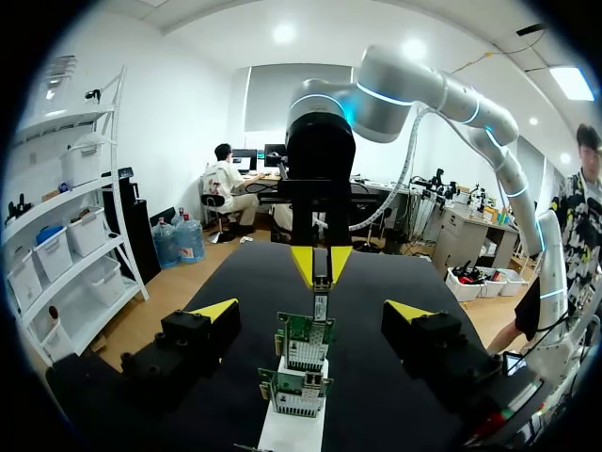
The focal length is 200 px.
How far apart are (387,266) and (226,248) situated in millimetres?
1925

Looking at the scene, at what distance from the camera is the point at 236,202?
7.068 ft

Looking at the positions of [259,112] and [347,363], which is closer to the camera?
[347,363]

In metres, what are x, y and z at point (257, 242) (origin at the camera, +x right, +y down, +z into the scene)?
(-0.185, 0.042, 0.679)

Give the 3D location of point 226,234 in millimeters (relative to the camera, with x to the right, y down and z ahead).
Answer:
(-1027, 44, 2280)

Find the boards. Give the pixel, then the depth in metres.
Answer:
[306, 342], 0.213 metres

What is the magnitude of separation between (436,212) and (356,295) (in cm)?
237.8

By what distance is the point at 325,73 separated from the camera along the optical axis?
2249mm

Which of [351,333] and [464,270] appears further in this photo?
[464,270]

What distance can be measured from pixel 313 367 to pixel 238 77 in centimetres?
368.4

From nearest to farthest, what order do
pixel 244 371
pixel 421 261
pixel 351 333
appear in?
pixel 244 371 → pixel 351 333 → pixel 421 261

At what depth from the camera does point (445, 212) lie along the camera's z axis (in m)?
1.73

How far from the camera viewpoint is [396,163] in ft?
8.53

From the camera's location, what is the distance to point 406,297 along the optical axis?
0.45 metres

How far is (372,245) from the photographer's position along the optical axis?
240.1 centimetres

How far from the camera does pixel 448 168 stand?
2447 millimetres

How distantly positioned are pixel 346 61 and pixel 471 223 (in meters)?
2.66

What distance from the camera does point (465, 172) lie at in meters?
2.38
